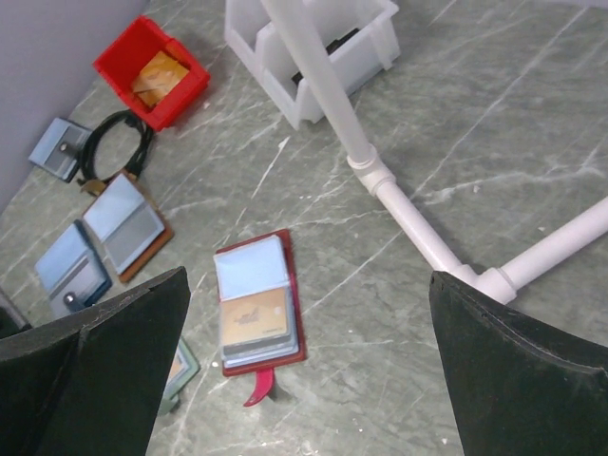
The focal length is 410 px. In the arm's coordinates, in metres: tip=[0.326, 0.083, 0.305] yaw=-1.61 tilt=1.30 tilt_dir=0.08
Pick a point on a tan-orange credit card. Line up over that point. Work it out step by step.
Tan-orange credit card: at (255, 313)
Where the gripper would land: (434, 356)
Offset right in the picture ~ -0.195 m
Offset up in the picture ~ 0.052 m
Picture right, in the arm's axes = (cos(yaw), sin(yaw)) = (cos(-1.61), sin(-1.61)) = (-0.039, -0.999)
Picture up, in the arm's axes = (-sin(yaw), cos(yaw)) = (0.999, -0.039)
Move = offset right * picture right + offset up * picture up = -0.195 * (-0.039, -0.999) + 0.052 * (0.999, -0.039) = (0.060, 0.193) m
Goal = tip + move = (0.326, 0.083) + (0.060, 0.193) = (0.386, 0.276) m
Distance to move = sqrt(0.060**2 + 0.193**2) = 0.202 m
Lined up to begin with (within 0.02 m)? 0.202 >= 0.02, so no
